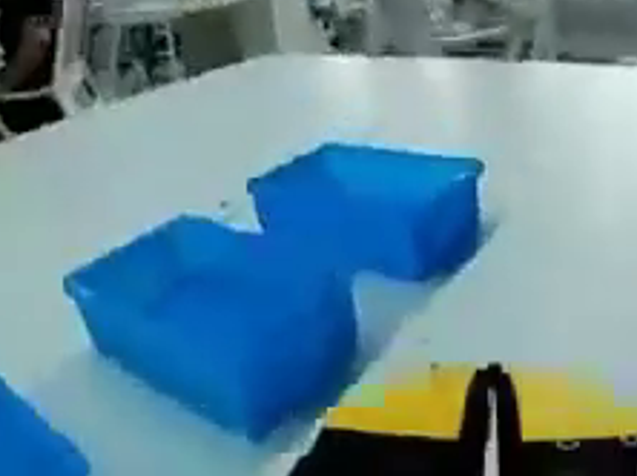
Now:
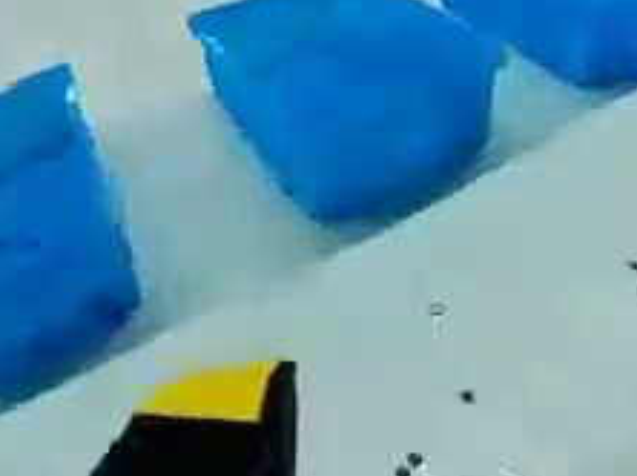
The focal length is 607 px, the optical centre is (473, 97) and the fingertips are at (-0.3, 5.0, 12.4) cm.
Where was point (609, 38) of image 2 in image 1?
[424, 235]
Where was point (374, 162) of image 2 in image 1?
[287, 372]
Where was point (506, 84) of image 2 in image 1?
[352, 294]
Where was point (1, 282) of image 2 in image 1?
out of view
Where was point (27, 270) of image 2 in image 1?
out of view
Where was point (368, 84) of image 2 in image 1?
[249, 311]
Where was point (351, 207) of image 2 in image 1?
[277, 419]
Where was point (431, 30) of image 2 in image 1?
[285, 257]
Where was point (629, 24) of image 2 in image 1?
[436, 220]
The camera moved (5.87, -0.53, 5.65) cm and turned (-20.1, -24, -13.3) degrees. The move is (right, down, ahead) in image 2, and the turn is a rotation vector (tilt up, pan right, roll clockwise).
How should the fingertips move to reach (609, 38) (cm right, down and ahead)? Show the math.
Same point in image 1: (424, 235)
Lens distortion: small
Without the rotation = (424, 235) rotated by (20.1, 24, 13.3) degrees = (679, 35)
Disparity in x = 679 − 609 = 70 px
Pixels from centre = 679 − 473 = 206 px
Depth = (focal length × move right − pixels from centre × move ahead) ÷ disparity = (607 × 5.87 − 206 × 5.65) ÷ 70 = (3563.09 − 1163.9) ÷ 70 = 2399.19 ÷ 70 = 34.3 cm
Right of the camera ≈ 7.9 cm
Down from the camera ≈ -3.4 cm
From the fingertips = (right, down, depth) − fingertips = (7.9, -3.4, 34.3) − (-0.3, 5.0, 12.4) = (8.2, -8.4, 21.9) cm
Between the fingers? no
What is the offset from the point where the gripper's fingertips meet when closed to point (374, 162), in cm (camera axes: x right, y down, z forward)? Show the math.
Same point in image 1: (287, 372)
Lens distortion: too large to triangulate
Estimated depth ≈ 27.1 cm
Right of the camera = (x − centre x) × depth ÷ focal length = (374 − 473) × 27.1 ÷ 607 = -4.4 cm
Down from the camera = (y − centre y) × depth ÷ focal length = (162 − 97) × 27.1 ÷ 607 = 2.9 cm
From the fingertips = (right, down, depth) − fingertips = (-4.4, 2.9, 27.1) − (-0.3, 5.0, 12.4) = (-4.1, -2.1, 14.7) cm
Between the fingers? no
